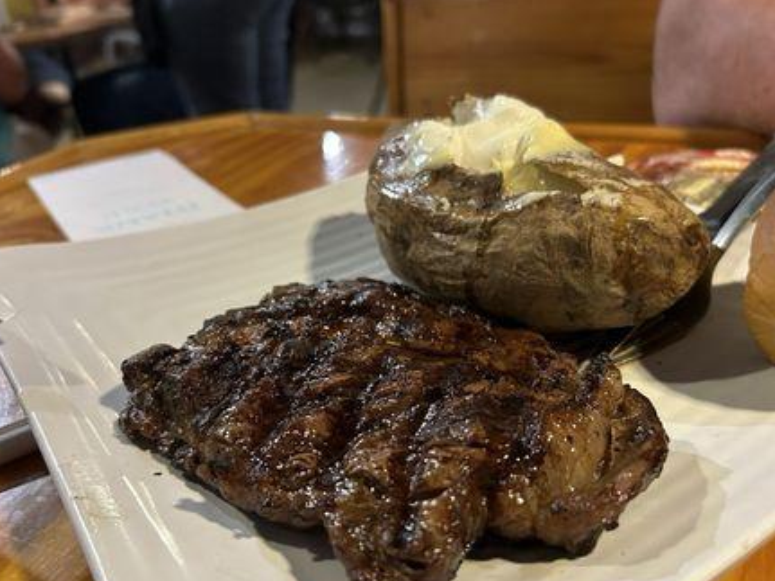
| object width the baked potato (millimeters) | 76 |
| the baked potato longest visible dimension (millimeters) | 131 |
| the baked potato depth (from camera) (millimeters) | 482 |
| estimated depth of the grilled steak (millimeters) | 428 |
| est. distance the white paper card at <128, 196> to the grilled steak at <394, 430> (millimeters) | 298 |
